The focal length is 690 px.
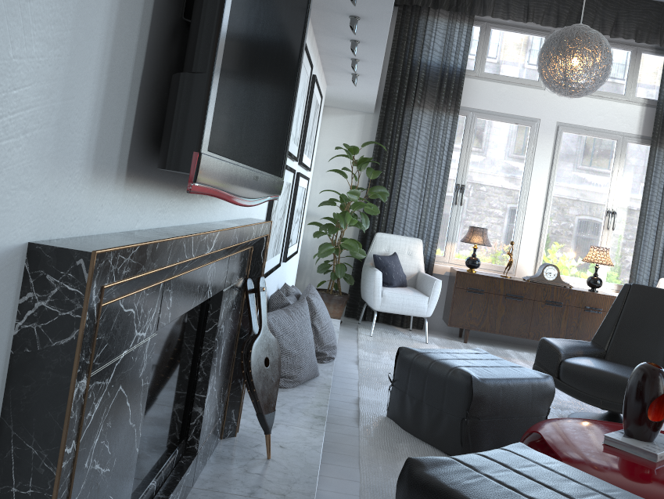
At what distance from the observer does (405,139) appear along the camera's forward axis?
6.23m

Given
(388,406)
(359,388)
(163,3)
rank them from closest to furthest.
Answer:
(163,3) < (388,406) < (359,388)

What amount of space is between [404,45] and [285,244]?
2.99m

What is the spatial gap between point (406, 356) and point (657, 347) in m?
1.68

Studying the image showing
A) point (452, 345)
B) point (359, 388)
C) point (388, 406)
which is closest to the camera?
point (388, 406)

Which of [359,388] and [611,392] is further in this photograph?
[359,388]

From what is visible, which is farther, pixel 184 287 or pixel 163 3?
pixel 184 287

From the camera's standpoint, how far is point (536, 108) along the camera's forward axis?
6294 millimetres

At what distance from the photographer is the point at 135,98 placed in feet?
3.57

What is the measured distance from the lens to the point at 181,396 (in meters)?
1.89

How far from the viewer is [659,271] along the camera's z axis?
625 centimetres

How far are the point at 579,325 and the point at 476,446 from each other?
10.6 feet

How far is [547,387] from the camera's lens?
3.27m

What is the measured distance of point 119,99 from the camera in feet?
3.34

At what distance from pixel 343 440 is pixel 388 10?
1892 mm

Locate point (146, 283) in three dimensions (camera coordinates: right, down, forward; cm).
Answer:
(-30, 6, 116)

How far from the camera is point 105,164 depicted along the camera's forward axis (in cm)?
101

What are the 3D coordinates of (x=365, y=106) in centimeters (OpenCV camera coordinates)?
(29, -124, 595)

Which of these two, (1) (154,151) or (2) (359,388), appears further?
(2) (359,388)

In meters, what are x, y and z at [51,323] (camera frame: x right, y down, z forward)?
(-0.33, 0.09, 0.82)

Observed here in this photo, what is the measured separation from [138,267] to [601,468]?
6.28ft

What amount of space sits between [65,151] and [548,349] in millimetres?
3471

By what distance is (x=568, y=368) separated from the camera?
3.81 m
